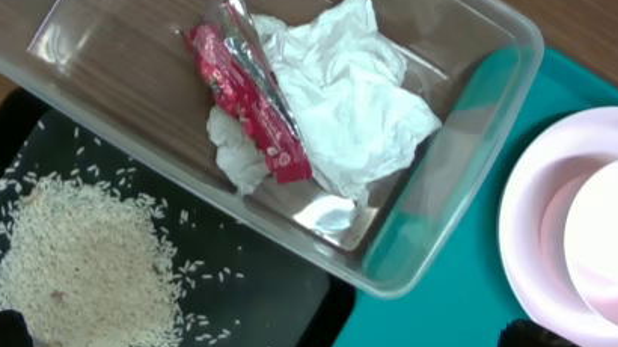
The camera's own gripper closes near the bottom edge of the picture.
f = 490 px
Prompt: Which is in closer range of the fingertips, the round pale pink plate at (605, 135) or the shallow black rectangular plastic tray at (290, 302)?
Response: the shallow black rectangular plastic tray

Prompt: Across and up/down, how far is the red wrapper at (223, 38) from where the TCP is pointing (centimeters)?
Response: left by 2.9 cm, then up by 0.6 cm

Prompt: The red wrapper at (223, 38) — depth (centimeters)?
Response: 32.3 cm

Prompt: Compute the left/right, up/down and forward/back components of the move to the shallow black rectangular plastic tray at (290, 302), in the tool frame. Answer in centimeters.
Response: right by 1.7 cm, then down by 17.8 cm, then forward by 21.0 cm

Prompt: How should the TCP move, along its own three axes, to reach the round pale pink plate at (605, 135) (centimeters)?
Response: right by 25.9 cm, then down by 7.0 cm, then forward by 27.5 cm

